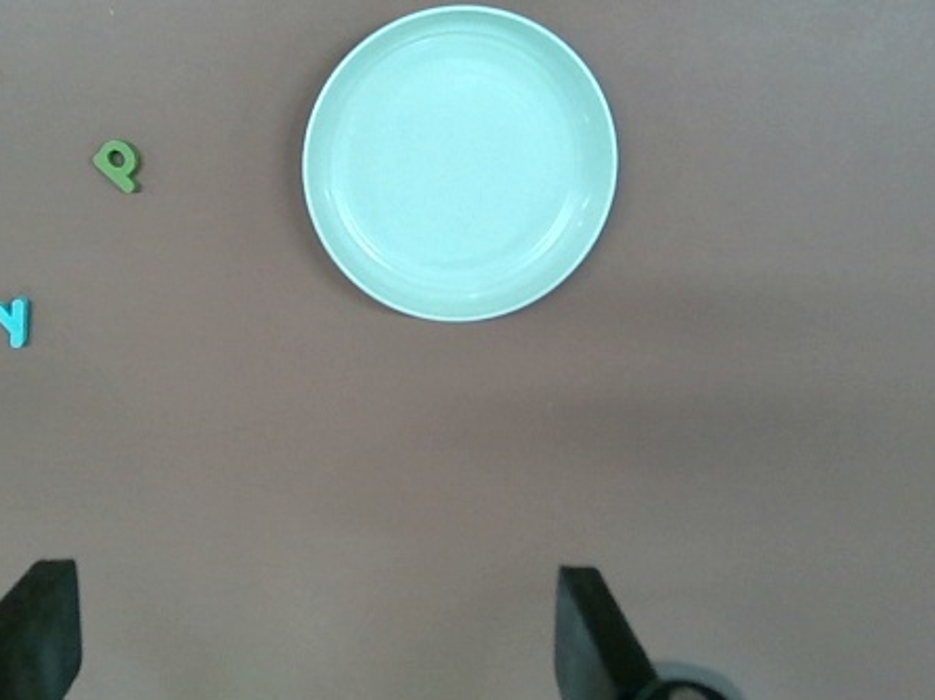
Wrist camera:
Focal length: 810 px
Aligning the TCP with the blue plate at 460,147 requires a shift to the right.
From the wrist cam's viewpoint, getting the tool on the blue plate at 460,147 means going up.
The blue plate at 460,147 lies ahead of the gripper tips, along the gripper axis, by 378 mm.
